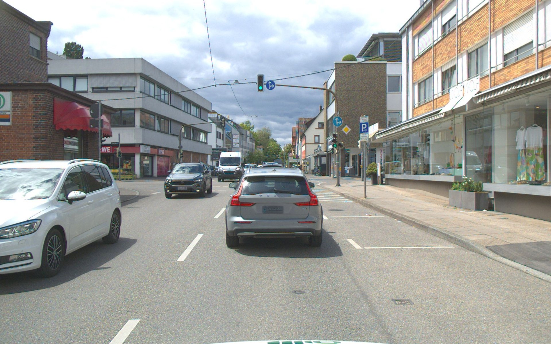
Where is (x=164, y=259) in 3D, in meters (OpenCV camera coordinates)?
(-1.95, 1.45, 7.85)

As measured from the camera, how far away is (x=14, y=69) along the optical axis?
26194 mm

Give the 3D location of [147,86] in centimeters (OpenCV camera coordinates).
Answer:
(-1580, -948, 5540)

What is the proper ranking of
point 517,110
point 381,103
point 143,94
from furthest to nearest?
point 143,94 → point 381,103 → point 517,110

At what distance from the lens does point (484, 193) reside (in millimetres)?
13595

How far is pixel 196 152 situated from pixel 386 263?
6597 centimetres

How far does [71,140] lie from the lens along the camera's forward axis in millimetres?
22375

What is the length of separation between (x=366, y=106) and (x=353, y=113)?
1468 mm

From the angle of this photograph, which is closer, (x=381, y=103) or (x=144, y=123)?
(x=381, y=103)

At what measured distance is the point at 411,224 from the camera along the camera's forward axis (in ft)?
39.3

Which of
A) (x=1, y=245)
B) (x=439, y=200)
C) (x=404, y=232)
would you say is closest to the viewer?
(x=1, y=245)

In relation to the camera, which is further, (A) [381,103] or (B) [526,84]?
(A) [381,103]

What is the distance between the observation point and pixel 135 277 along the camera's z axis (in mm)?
6541

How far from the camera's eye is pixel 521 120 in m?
13.3

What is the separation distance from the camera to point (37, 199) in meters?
6.99

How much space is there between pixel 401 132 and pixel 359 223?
38.1 feet

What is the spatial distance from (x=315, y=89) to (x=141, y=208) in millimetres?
15138

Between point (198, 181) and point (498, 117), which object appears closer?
point (498, 117)

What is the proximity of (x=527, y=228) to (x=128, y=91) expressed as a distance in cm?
4702

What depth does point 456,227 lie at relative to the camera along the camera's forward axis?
10443 millimetres

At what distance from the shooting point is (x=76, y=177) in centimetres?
776

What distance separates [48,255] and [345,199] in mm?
14701

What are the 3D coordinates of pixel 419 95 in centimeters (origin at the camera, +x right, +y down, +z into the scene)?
(855, -433, 2835)
